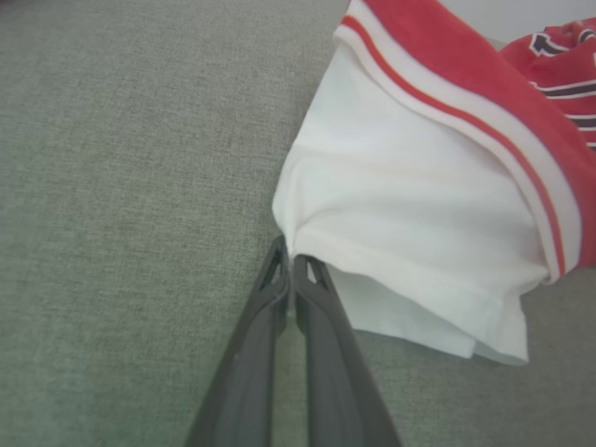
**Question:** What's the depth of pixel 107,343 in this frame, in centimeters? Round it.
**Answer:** 10cm

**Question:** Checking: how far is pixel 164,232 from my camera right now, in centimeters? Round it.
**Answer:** 11cm

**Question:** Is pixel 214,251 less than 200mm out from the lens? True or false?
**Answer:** true

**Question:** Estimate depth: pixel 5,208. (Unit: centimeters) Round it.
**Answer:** 10cm

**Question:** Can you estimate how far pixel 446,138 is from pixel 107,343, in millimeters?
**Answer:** 163mm

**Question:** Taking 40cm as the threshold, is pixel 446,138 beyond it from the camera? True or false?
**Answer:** false

